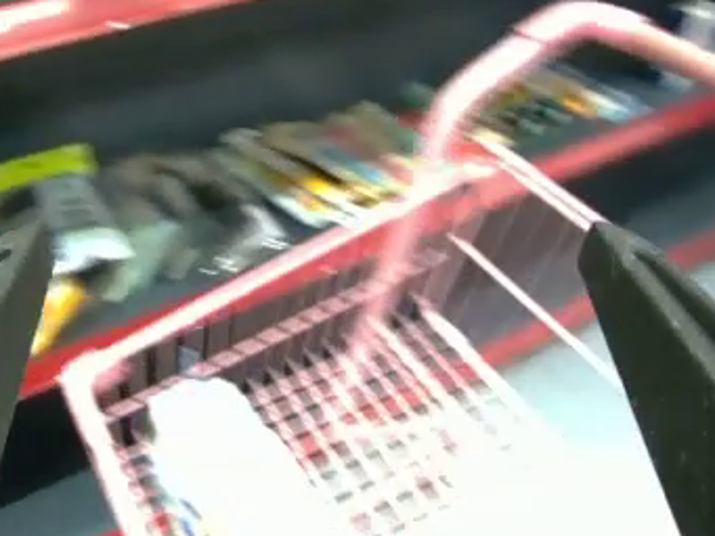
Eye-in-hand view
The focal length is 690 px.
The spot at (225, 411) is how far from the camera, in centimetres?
53.6 cm.
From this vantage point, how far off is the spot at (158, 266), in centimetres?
87.7 cm.
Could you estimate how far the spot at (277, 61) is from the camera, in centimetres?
107.8 cm.
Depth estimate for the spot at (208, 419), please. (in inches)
20.7 in.
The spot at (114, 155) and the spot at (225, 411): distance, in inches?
24.1 in.
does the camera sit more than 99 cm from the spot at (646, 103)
Yes.
